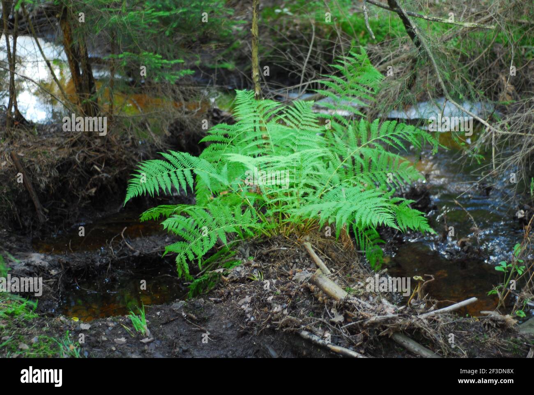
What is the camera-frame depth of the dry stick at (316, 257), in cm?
377.9
